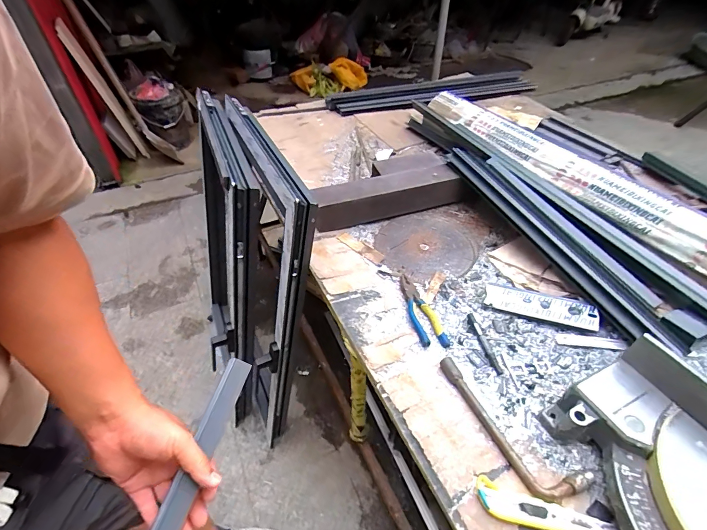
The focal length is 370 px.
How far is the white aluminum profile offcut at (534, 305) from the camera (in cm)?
76.0
